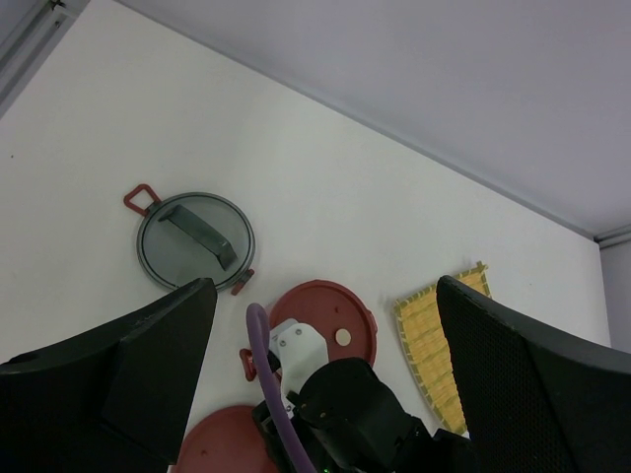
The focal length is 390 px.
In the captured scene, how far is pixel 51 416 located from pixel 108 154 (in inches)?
20.46

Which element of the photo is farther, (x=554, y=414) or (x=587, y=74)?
(x=587, y=74)

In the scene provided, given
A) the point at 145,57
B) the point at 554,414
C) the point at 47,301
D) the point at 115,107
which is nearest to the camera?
the point at 554,414

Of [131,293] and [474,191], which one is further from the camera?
[474,191]

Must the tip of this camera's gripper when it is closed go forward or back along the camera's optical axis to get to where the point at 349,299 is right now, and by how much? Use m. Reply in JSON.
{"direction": "forward", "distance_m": 0.353}

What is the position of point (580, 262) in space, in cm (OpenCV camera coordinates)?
(56.6, 5.6, 83.2)

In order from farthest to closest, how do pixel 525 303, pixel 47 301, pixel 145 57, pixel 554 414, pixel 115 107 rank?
pixel 525 303, pixel 145 57, pixel 115 107, pixel 47 301, pixel 554 414

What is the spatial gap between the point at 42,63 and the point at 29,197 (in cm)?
19.8

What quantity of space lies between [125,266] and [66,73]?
0.286m

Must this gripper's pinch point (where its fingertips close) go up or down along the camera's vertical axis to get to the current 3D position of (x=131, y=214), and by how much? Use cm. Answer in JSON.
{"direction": "up", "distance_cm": 4.8}

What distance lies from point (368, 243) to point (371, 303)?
96mm

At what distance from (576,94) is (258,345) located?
584mm

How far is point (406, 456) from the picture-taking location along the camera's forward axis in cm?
25.8

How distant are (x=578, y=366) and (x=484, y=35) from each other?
0.571 meters

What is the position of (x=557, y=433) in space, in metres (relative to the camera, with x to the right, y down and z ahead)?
(0.044, 0.037, 0.071)

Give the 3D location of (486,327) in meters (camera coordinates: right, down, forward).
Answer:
(0.044, 0.024, 0.103)

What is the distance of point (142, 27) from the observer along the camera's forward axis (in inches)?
23.20

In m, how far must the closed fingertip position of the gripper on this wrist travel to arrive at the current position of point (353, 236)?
0.470

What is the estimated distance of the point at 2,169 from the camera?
0.449m

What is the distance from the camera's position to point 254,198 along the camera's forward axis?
56.9 cm

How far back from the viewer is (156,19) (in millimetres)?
603

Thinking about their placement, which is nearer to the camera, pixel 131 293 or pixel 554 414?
pixel 554 414

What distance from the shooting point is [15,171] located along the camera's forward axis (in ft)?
1.488

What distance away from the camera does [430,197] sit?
2.336 ft

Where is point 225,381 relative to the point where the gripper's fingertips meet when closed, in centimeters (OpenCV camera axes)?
(-11.8, 15.8, 32.0)

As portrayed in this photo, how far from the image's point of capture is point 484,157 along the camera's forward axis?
2.402 ft

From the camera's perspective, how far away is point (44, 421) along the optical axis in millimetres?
62
